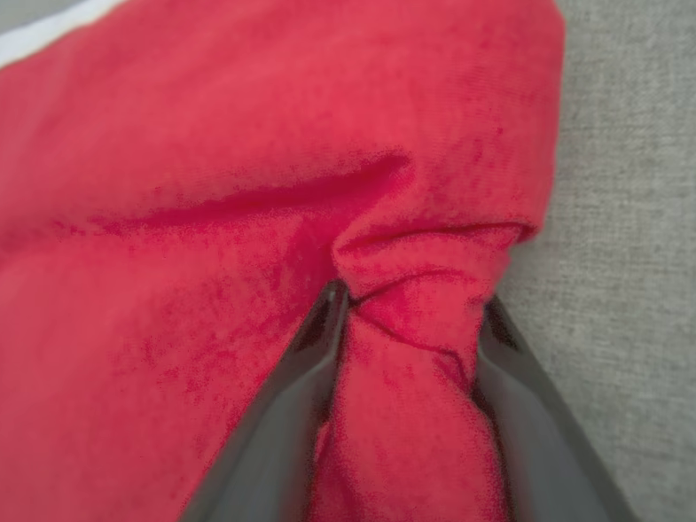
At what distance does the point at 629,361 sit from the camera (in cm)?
8.0

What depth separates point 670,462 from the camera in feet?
0.240

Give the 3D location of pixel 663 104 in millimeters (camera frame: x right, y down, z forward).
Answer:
(70, -35, 90)

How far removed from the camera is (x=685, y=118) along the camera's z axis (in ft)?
0.285

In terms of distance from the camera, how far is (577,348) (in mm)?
85

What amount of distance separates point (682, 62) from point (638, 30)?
0.045ft

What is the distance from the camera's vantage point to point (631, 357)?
0.080 meters

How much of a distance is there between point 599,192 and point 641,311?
0.089 ft

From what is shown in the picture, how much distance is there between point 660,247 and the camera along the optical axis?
0.271ft

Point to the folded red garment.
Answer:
[176, 160]

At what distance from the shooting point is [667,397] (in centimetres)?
7.6

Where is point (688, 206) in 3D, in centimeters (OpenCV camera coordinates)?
(6.9, -1.1, 8.2)

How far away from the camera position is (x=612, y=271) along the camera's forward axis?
0.086 meters

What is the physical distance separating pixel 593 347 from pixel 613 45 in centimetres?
7.3
